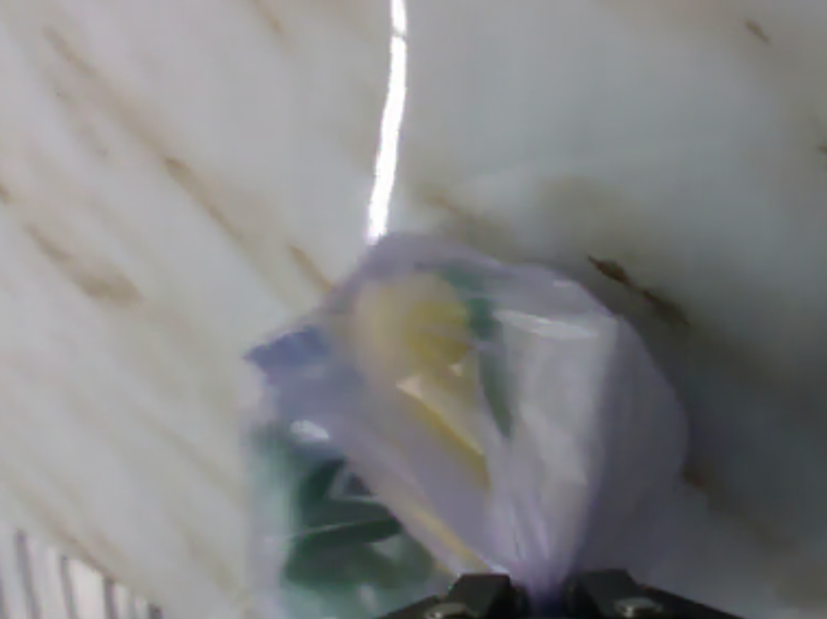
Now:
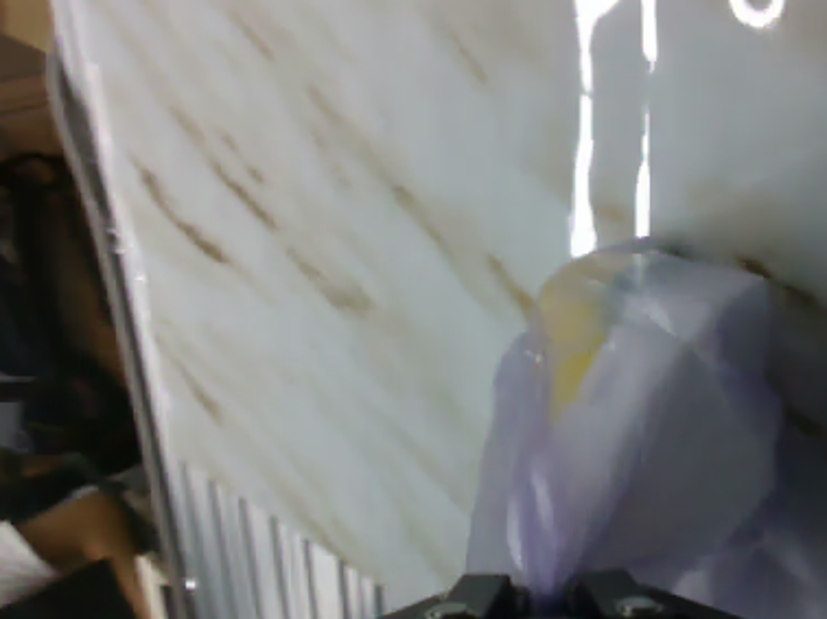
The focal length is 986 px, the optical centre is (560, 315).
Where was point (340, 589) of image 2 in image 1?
[106, 609]
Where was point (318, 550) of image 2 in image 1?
[78, 566]
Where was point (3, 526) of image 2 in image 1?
out of view
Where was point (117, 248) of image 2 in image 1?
out of view
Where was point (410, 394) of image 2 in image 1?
[190, 397]
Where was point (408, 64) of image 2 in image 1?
[180, 11]
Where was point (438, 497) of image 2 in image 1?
[227, 510]
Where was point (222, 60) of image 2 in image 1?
out of view
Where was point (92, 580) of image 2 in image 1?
out of view
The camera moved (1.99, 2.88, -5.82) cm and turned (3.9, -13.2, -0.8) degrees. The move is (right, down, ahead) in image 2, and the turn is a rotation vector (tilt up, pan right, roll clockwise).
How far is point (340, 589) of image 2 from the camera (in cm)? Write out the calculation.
Match in image 1: (106, 609)
Lens distortion: small
Corrected for the turn = (106, 609) rotated by (-3.9, 13.2, 0.8) degrees = (348, 654)
Shift in y = 654 - 589 = 65 px
Pixels from centre = 654 - 315 = 339 px
Depth = (focal length * move down - pixels from centre * move ahead) / shift = (986 * 2.88 - 339 * (-5.82)) / 65 = (2839.68 - (-1972.98)) / 65 = 4812.66 / 65 = 74.0 cm
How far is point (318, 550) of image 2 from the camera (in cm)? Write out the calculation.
Match in image 1: (78, 566)
Lens distortion: small
Corrected for the turn = (78, 566) rotated by (-3.9, 13.2, 0.8) degrees = (325, 611)
Shift in y = 611 - 550 = 61 px
Pixels from centre = 611 - 315 = 296 px
Depth = (focal length * move down - pixels from centre * move ahead) / shift = (986 * 2.88 - 296 * (-5.82)) / 61 = (2839.68 - (-1722.72)) / 61 = 4562.4 / 61 = 74.8 cm
